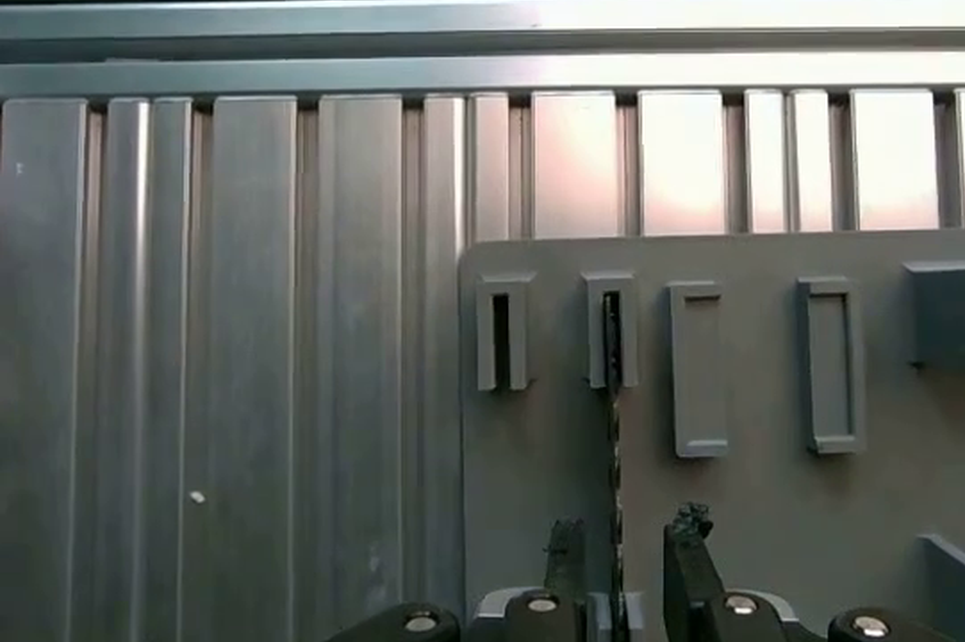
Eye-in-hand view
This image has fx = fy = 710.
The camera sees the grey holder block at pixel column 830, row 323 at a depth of 24.3cm.
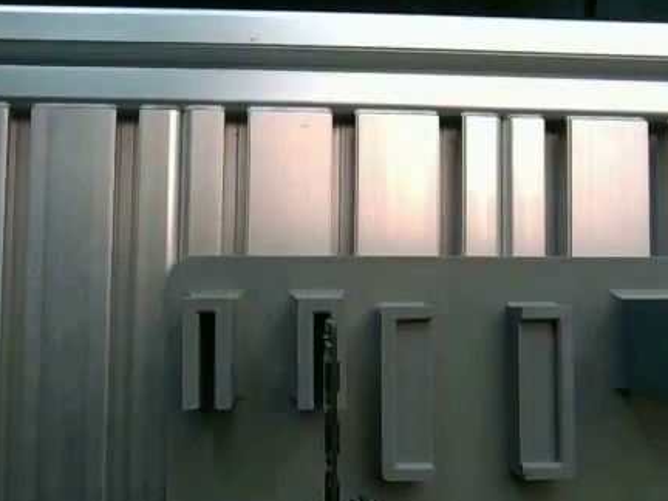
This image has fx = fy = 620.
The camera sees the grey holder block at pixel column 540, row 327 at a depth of 21.0cm.
